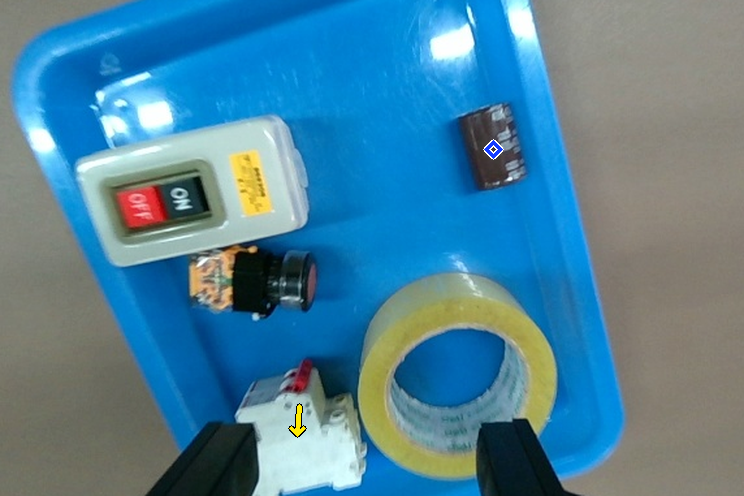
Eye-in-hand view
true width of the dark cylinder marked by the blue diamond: 2.8 cm
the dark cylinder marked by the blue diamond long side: 4.2 cm
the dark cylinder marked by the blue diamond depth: 26.8 cm
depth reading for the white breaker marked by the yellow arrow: 29.6 cm
